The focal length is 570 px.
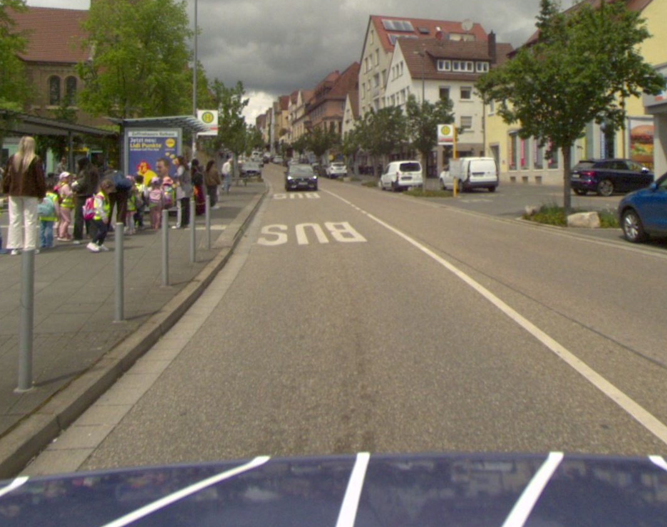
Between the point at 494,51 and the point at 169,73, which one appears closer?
the point at 169,73

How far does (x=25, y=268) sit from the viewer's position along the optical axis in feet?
29.2

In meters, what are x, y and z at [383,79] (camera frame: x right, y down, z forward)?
(5.49, -19.37, 57.71)

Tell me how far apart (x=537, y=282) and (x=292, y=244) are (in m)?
5.78

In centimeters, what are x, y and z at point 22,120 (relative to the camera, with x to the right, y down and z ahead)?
(-1070, -498, 1988)

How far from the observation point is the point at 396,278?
28.4 ft

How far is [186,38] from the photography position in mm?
48890

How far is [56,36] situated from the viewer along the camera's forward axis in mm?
64574

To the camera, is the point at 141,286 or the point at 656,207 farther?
the point at 656,207

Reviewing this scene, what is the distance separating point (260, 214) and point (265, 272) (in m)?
10.4

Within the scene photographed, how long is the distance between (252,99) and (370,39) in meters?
40.7

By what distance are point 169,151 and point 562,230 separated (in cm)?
994

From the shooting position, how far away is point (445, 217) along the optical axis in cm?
1815

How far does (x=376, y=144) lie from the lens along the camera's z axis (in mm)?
37954

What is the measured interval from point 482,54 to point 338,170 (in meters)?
17.3

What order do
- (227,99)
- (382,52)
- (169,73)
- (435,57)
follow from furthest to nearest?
1. (382,52)
2. (435,57)
3. (169,73)
4. (227,99)

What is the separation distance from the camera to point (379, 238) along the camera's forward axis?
12.7 metres

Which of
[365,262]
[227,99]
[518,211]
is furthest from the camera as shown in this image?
[227,99]

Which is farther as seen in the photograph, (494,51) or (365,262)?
(494,51)

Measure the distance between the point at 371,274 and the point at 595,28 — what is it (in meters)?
8.71

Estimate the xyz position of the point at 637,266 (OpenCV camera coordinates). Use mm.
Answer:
(5241, 37, 9603)

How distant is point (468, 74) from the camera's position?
157ft

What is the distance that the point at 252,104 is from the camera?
85.0 ft
